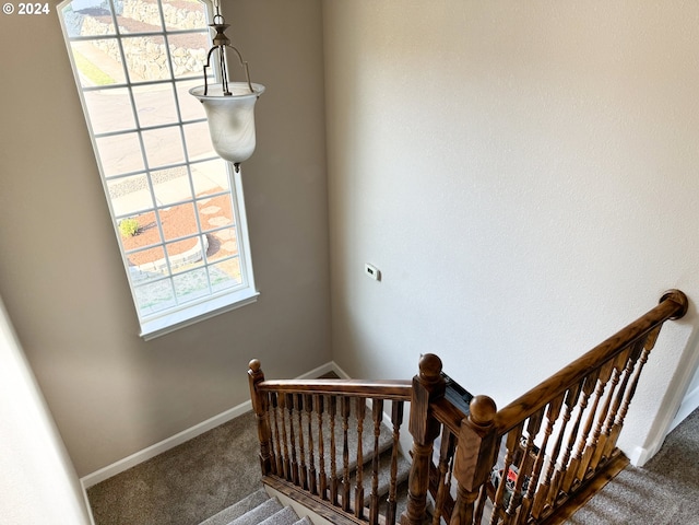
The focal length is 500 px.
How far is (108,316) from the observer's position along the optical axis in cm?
356

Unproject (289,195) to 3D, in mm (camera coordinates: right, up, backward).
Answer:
(-479, 540, -4027)

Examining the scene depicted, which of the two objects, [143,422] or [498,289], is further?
[143,422]

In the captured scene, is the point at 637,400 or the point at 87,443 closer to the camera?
the point at 637,400

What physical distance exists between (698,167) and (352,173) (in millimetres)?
2392

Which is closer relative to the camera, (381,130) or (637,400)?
(637,400)

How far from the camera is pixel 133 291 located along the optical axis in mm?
3596

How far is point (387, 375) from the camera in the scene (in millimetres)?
4242

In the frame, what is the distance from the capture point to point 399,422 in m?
1.84

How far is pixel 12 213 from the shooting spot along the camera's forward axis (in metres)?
2.95

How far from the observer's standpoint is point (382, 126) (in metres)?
3.38

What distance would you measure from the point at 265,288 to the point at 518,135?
250cm

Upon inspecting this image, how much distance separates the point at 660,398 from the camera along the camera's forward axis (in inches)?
86.4

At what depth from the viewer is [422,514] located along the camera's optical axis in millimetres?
1803

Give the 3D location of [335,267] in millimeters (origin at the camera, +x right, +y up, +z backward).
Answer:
(-123, -44, -4500)

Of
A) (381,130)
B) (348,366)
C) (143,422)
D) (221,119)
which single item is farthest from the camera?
(348,366)

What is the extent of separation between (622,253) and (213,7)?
9.29ft

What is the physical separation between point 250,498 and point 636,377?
9.23 feet

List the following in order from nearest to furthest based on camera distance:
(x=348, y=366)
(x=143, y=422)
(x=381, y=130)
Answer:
(x=381, y=130), (x=143, y=422), (x=348, y=366)

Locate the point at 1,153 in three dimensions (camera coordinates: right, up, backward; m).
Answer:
(-1.95, 0.61, -2.81)

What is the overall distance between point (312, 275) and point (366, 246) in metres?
0.75

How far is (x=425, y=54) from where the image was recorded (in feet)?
9.39

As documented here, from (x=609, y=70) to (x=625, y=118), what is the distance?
0.20 metres
